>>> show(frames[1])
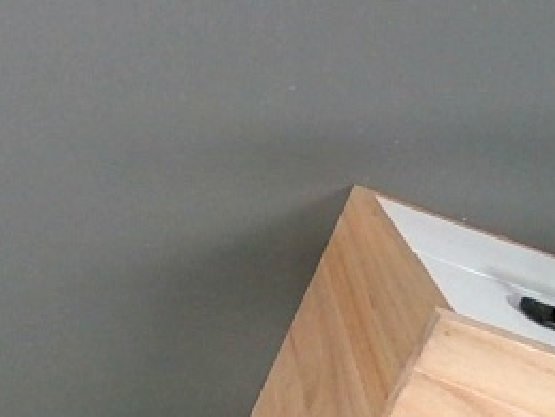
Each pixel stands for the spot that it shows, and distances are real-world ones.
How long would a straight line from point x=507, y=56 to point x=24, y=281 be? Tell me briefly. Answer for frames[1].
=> Around 38.2 cm, point to point.
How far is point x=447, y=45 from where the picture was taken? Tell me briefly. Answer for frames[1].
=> Roughly 58.1 cm.
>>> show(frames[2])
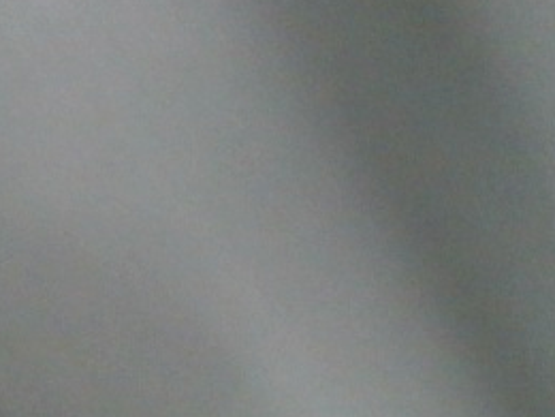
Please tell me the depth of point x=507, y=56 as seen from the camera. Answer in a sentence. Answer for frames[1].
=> It's roughly 58.8 cm from the lens.
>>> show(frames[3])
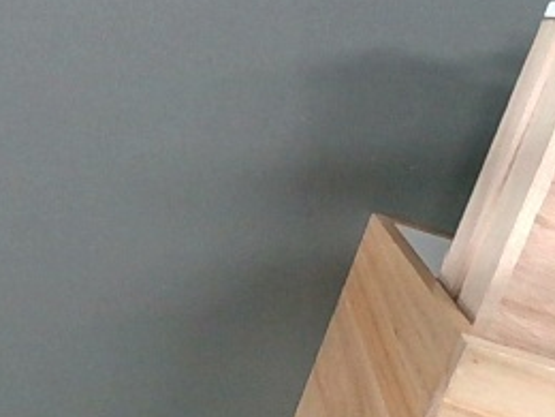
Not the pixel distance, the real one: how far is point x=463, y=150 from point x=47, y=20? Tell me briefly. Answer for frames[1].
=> About 30.7 cm, straight-line.
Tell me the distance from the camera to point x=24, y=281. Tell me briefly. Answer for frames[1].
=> 60.5 cm or so.
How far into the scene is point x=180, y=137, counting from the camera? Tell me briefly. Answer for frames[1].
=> Around 58.2 cm.
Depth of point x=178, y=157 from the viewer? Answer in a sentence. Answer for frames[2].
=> Point x=178, y=157 sits about 45.2 cm away.
